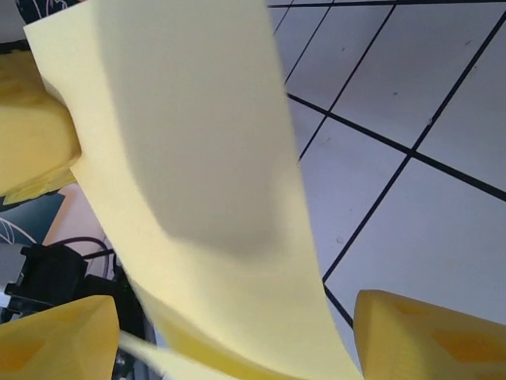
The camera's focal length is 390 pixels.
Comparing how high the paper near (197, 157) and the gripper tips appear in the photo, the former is higher.
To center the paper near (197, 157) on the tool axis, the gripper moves 0.01 m to the left and 0.04 m up.
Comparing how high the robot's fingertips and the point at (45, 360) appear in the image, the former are higher.
